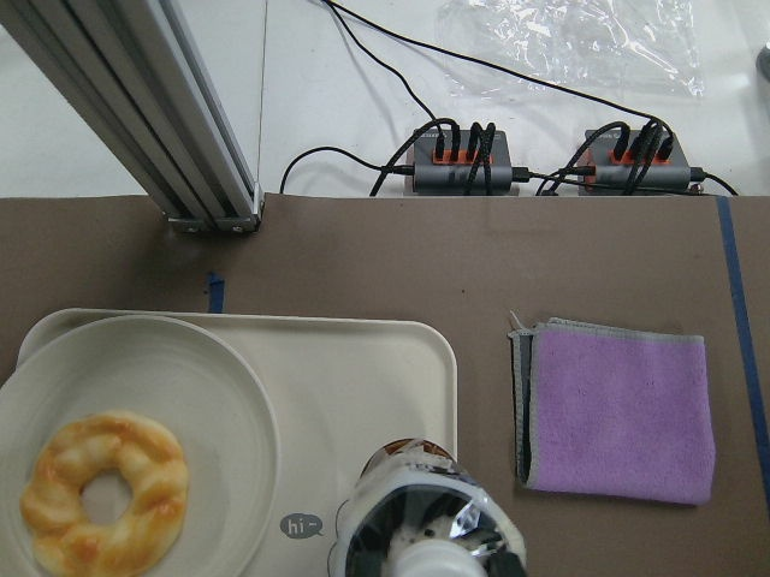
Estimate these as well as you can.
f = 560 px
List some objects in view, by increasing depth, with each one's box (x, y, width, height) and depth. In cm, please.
ring-shaped bread: [20, 411, 169, 166]; 33.8 cm
purple cloth: [522, 320, 193, 185]; 38.9 cm
white round plate: [0, 316, 279, 261]; 39.0 cm
beige tray: [18, 309, 439, 268]; 39.8 cm
clear plastic bag: [439, 0, 265, 96]; 61.1 cm

